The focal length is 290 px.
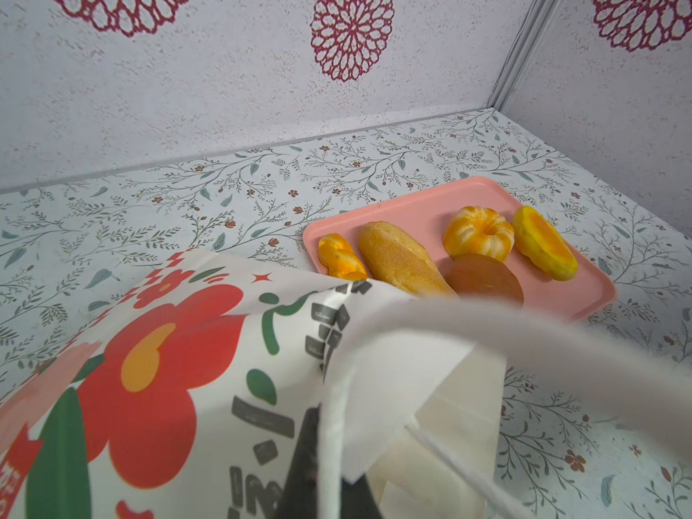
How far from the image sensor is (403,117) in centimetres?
72.6

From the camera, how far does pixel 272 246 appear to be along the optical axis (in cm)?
41.2

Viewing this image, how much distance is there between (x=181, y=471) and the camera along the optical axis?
105 millimetres

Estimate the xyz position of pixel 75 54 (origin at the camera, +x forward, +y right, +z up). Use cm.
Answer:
(37.6, -37.7, 26.9)

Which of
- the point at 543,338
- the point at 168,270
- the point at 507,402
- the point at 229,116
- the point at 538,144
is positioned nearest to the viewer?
the point at 543,338

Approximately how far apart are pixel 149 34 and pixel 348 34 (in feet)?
1.08

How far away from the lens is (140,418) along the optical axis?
0.354ft

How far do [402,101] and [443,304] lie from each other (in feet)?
2.39

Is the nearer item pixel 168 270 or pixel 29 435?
pixel 29 435

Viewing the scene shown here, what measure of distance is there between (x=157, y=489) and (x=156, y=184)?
0.47 metres

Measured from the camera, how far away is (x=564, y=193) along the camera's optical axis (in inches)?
22.95

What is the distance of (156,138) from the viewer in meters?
0.49

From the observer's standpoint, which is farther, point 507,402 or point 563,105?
point 563,105

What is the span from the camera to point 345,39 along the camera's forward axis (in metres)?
0.54

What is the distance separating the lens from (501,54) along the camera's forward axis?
734mm

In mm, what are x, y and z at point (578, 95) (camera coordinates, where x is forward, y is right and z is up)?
(682, 512, 340)

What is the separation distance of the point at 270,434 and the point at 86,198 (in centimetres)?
50.7

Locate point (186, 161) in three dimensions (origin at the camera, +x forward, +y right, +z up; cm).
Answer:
(49.9, -28.6, 16.3)

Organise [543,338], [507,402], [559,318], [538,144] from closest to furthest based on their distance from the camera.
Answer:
[543,338], [507,402], [559,318], [538,144]

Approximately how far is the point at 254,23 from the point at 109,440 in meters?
0.55

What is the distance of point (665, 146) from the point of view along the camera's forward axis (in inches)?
23.33

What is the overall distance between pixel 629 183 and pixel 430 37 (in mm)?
501
